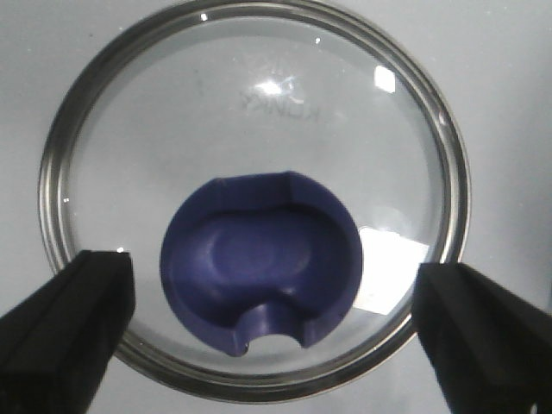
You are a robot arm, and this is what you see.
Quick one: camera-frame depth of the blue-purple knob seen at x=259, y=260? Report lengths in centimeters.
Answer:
About 13.3 cm from the camera.
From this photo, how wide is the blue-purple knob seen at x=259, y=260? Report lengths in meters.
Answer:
Somewhere near 0.060 m.
